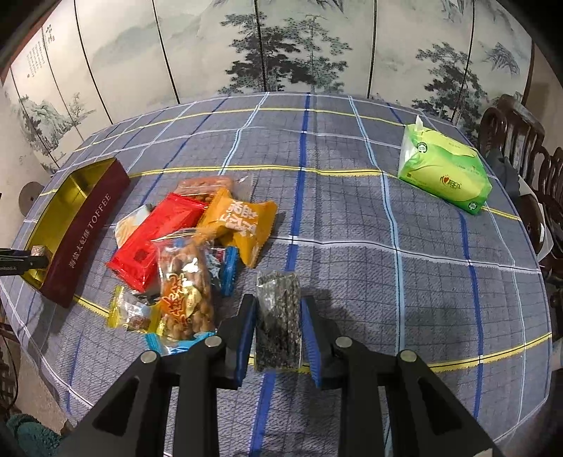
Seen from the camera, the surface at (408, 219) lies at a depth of 21 centimetres.
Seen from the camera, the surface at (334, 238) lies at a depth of 20 centimetres.
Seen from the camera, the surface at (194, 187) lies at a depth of 23 centimetres.
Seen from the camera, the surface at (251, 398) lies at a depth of 13 centimetres.
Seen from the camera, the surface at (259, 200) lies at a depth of 24 centimetres.
